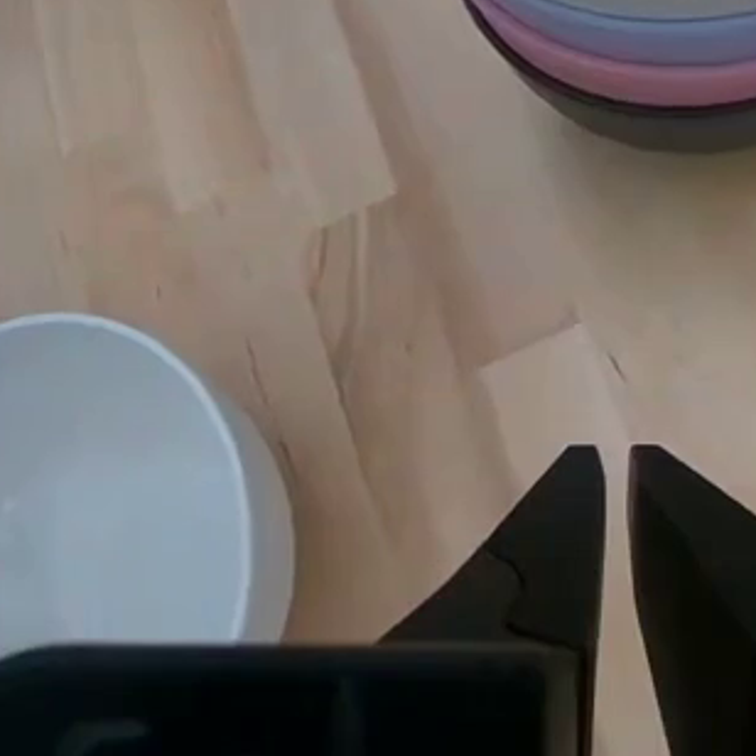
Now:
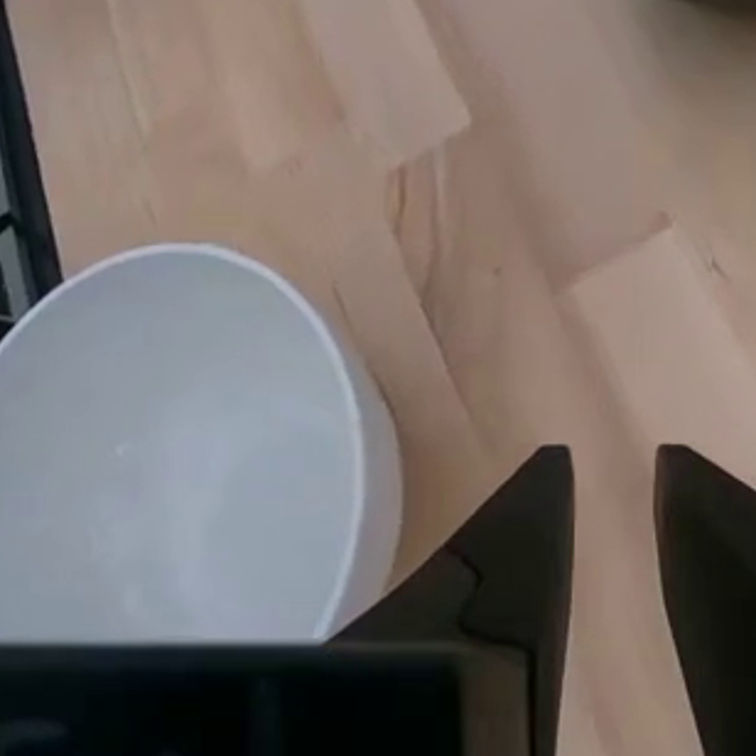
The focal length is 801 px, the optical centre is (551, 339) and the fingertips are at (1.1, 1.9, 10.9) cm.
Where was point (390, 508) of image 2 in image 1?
[282, 573]
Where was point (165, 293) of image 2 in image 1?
[68, 355]
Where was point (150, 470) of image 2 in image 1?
[39, 520]
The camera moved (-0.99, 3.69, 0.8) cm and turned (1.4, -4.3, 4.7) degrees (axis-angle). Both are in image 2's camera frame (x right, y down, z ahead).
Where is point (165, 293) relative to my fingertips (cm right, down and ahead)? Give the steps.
Match in image 1: (68, 355)
Lens distortion: small
Without the rotation = (68, 355) rotated by (-1.4, 4.3, -4.7) degrees = (149, 409)
Shift in y = 409 - 293 = 116 px
Pixels from centre = 409 - 339 = 70 px
Depth = (focal length * move down - pixels from centre * move ahead) / shift = (801 * 3.69 - 70 * 0.8) / 116 = (2955.69 - 56) / 116 = 2899.69 / 116 = 25.0 cm
Right of the camera = (x - centre x) * depth / focal length = (165 - 551) * 25.0 / 801 = -12.0 cm
Down from the camera = (y - centre y) * depth / focal length = (293 - 339) * 25.0 / 801 = -1.4 cm
From the fingertips = (right, down, depth) - fingertips = (-12.0, -1.4, 25.0) - (1.1, 1.9, 10.9) = (-13.1, -3.3, 14.1) cm
Is that point where the fingertips would close? no
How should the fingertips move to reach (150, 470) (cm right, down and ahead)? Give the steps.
Match in image 1: (39, 520)
Lens distortion: small
Without the rotation = (39, 520) rotated by (-1.4, 4.3, -4.7) degrees = (133, 570)
Shift in y = 570 - 470 = 100 px
Pixels from centre = 570 - 339 = 231 px
Depth = (focal length * move down - pixels from centre * move ahead) / shift = (801 * 3.69 - 231 * 0.8) / 100 = (2955.69 - 184.8) / 100 = 2770.89 / 100 = 27.7 cm
Right of the camera = (x - centre x) * depth / focal length = (150 - 551) * 27.7 / 801 = -13.9 cm
Down from the camera = (y - centre y) * depth / focal length = (470 - 339) * 27.7 / 801 = 4.5 cm
From the fingertips = (right, down, depth) - fingertips = (-13.9, 4.5, 27.7) - (1.1, 1.9, 10.9) = (-15.0, 2.6, 16.8) cm
Is that point where the fingertips would close? no
